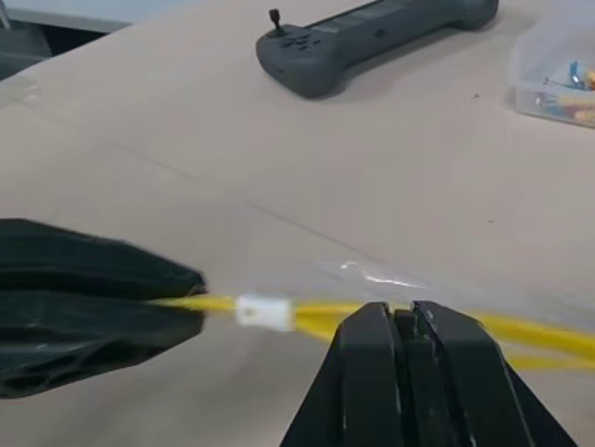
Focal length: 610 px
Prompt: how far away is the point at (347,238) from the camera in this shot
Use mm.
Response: around 319 mm

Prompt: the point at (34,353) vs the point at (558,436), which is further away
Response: the point at (34,353)

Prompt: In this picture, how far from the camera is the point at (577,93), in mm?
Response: around 373 mm

